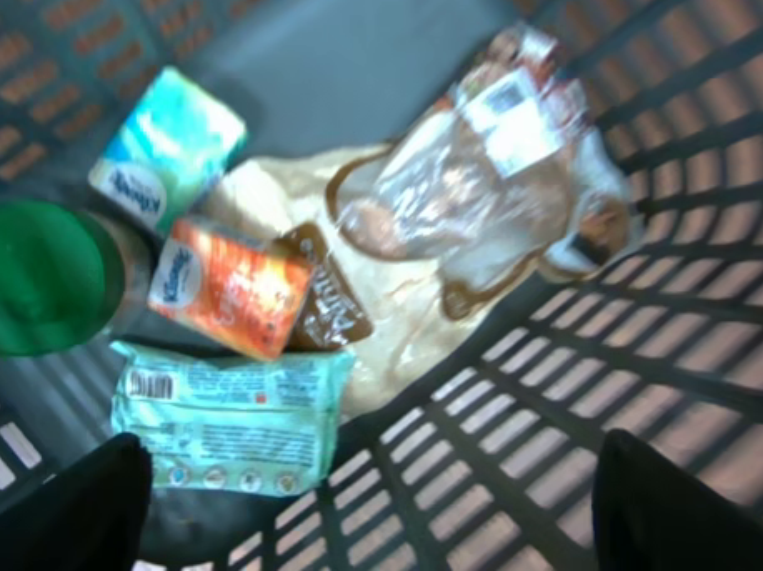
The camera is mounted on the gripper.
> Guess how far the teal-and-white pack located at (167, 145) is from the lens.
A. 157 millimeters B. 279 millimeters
B
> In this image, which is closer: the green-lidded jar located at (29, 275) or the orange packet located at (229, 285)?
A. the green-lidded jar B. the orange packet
A
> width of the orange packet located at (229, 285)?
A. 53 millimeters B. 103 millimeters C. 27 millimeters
A
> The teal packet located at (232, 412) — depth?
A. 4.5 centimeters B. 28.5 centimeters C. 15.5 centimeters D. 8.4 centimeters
B
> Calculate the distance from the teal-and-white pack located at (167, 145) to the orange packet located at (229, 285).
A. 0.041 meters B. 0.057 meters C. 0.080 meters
C
